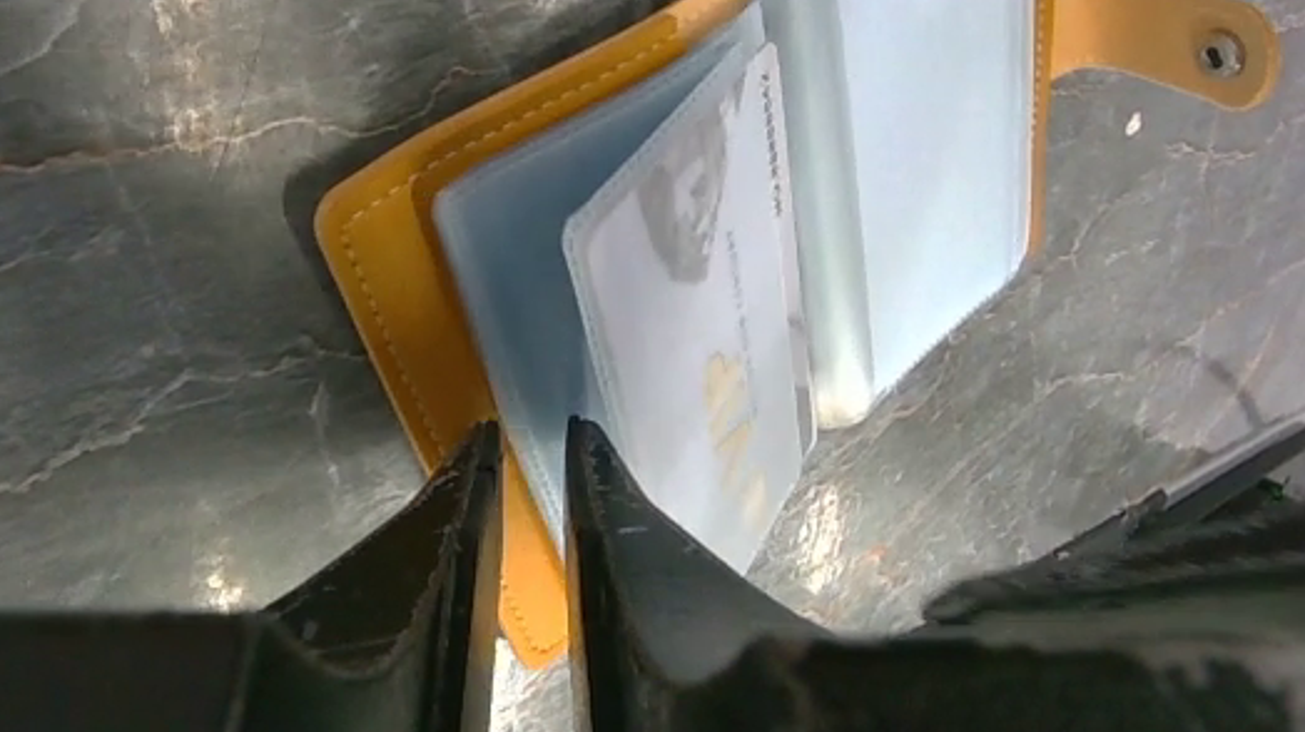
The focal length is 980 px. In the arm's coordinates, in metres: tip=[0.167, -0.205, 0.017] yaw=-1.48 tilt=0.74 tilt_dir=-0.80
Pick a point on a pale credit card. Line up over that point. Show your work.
Pale credit card: at (681, 247)
Going straight down, the gripper lands at: (529, 452)
Error right in the picture ≈ 0.023 m
Error up in the picture ≈ 0.030 m
Picture right, in the arm's axes = (cos(yaw), sin(yaw)) = (cos(-1.48), sin(-1.48)) = (0.091, -0.996)
Picture up, in the arm's axes = (-sin(yaw), cos(yaw)) = (0.996, 0.091)
Move = error right * picture right + error up * picture up = 0.023 * (0.091, -0.996) + 0.030 * (0.996, 0.091) = (0.032, -0.020) m
Goal = tip + move = (0.167, -0.205) + (0.032, -0.020) = (0.199, -0.225) m
Distance to move = sqrt(0.032^2 + (-0.020)^2) = 0.038 m
Lined up before the move (within 0.02 m)? 0.038 >= 0.02, so no
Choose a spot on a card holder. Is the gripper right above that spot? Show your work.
Card holder: at (1102, 21)
Going straight down, the gripper lands at: (529, 452)
Error right in the picture ≈ 0.146 m
Error up in the picture ≈ 0.053 m
Picture right, in the arm's axes = (cos(yaw), sin(yaw)) = (cos(-1.48), sin(-1.48)) = (0.091, -0.996)
Picture up, in the arm's axes = (-sin(yaw), cos(yaw)) = (0.996, 0.091)
Move = error right * picture right + error up * picture up = 0.146 * (0.091, -0.996) + 0.053 * (0.996, 0.091) = (0.066, -0.141) m
Goal = tip + move = (0.167, -0.205) + (0.066, -0.141) = (0.233, -0.346) m
Distance to move = sqrt(0.066^2 + (-0.141)^2) = 0.156 m
Lined up (within 0.02 m)? 0.156 >= 0.02, so no
